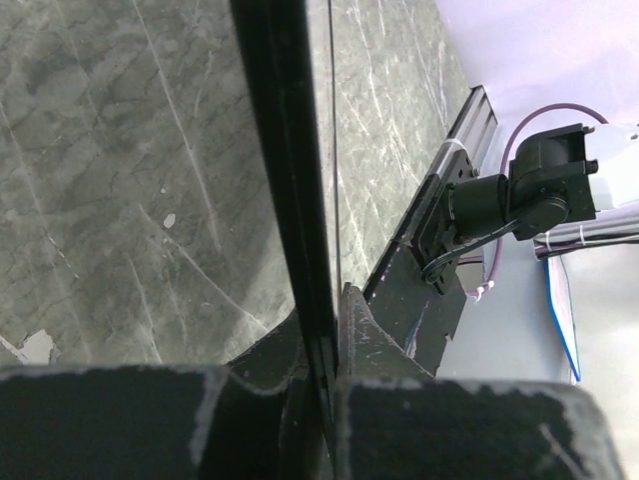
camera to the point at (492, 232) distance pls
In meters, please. That's 0.399 m.
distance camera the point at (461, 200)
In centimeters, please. Estimated at 43.5 cm.
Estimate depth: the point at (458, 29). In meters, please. That's 0.598 m.
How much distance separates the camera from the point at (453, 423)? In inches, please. Roughly 1.2 in.
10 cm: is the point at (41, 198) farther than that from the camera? Yes
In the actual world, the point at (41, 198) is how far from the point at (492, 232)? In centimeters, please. About 35.2 cm apart.
